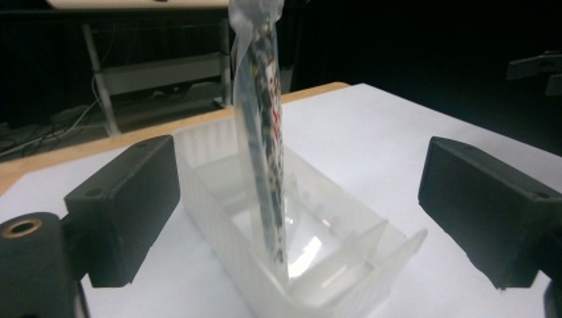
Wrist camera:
farther from camera (the surface at x=133, y=302 vs the surface at x=126, y=19) = the surface at x=126, y=19
real distance the surface at x=17, y=73 to the surface at x=492, y=211 = 86.8 inches
the surface at x=399, y=166 z-depth = 17.6 inches
sensor-to-surface at x=17, y=73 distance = 62.8 inches
the surface at x=165, y=131 distance to camera = 19.7 inches
depth excess of the surface at x=204, y=43 over the surface at x=492, y=211 = 79.1 inches
Euclidean distance the surface at x=165, y=131 to the surface at x=204, y=43 = 71.1 inches
